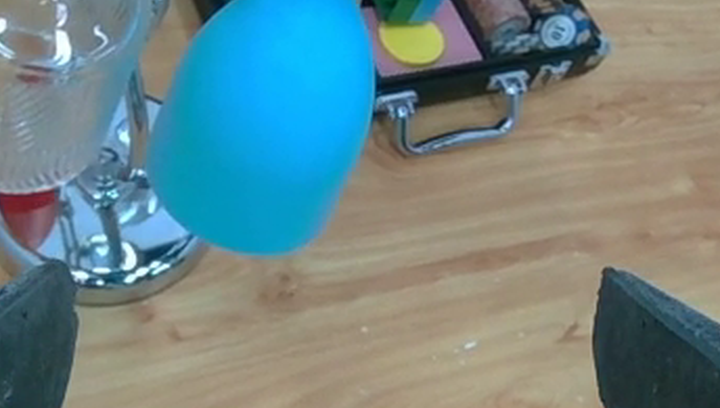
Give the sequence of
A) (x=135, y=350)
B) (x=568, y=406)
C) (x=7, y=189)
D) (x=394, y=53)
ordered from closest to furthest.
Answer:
1. (x=7, y=189)
2. (x=135, y=350)
3. (x=568, y=406)
4. (x=394, y=53)

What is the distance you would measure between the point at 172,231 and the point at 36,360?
0.417m

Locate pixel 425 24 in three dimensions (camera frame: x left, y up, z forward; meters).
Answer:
(-0.049, 0.134, 0.671)

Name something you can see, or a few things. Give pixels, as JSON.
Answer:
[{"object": "wine glass rack", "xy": [105, 245]}, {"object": "blue wine glass", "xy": [266, 120]}]

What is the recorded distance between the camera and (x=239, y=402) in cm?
52.1

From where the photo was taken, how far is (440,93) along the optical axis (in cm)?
65.2

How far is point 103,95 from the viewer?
0.918 ft

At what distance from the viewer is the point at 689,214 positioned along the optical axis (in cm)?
69.2

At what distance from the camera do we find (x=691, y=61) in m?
0.780

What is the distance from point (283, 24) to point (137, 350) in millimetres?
274

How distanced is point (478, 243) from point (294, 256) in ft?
0.430

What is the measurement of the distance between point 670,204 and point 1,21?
0.559m

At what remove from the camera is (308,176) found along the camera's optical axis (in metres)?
0.339

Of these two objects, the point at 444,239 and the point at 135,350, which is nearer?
the point at 135,350

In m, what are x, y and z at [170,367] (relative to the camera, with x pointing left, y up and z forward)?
(0.109, -0.093, 0.520)

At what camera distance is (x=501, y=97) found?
69.0cm

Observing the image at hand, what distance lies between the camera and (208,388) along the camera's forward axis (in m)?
0.520

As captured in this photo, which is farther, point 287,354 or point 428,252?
point 428,252
